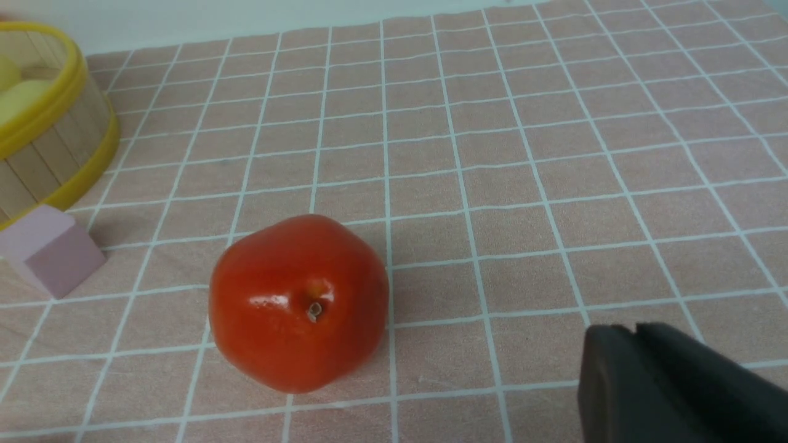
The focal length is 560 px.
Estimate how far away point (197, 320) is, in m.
0.30
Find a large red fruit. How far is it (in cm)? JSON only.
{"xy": [299, 280], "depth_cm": 21.8}
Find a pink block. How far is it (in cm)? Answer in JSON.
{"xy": [53, 254], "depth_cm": 30.7}
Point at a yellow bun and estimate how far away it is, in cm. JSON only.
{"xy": [20, 91], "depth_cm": 40.3}
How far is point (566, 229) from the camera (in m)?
0.32
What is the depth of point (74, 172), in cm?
37.9
